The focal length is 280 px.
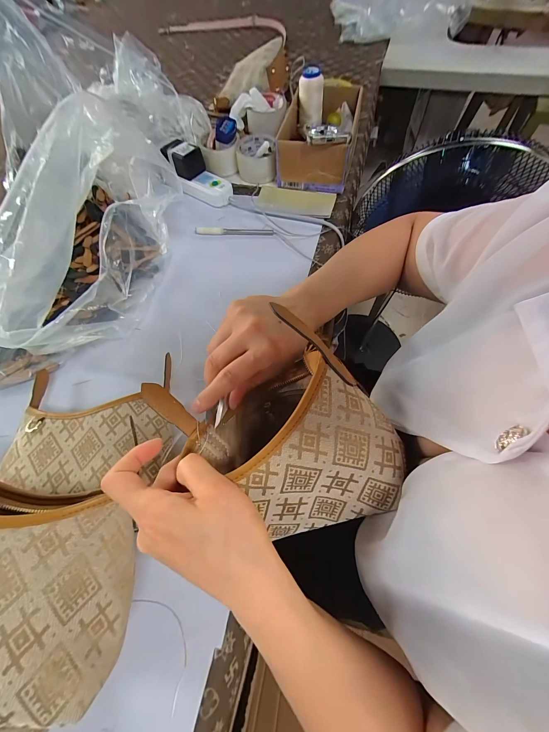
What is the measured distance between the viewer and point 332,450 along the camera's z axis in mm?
220

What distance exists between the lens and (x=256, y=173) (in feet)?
1.91

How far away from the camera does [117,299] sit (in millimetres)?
430

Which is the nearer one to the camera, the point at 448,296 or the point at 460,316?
the point at 460,316

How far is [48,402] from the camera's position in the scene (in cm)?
40.4

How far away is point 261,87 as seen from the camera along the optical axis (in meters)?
0.66

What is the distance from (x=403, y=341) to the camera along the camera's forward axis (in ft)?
4.13

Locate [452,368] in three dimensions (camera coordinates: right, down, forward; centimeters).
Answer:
(15.0, 0.2, 23.7)

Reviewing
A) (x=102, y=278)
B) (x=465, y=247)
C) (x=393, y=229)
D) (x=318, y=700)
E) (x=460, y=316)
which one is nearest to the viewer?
(x=318, y=700)

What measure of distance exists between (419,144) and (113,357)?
1.19 m

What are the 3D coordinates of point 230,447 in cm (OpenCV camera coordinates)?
(-4.0, 7.5, 25.9)

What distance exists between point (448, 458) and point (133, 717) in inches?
14.91

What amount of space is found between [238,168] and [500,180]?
49.3 centimetres

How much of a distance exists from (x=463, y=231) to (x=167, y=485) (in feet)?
1.19

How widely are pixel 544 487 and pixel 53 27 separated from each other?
917 millimetres

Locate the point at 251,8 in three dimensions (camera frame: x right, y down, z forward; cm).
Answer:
(-8.0, -123.6, 97.2)

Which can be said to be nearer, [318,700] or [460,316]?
[318,700]

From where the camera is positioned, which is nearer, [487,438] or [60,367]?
[487,438]

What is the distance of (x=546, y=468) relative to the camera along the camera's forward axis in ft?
0.51

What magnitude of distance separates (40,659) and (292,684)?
0.17 meters

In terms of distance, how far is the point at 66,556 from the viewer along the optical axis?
21.2 centimetres

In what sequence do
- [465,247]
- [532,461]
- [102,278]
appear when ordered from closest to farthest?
[532,461] → [465,247] → [102,278]

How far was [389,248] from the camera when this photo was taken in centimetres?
35.7
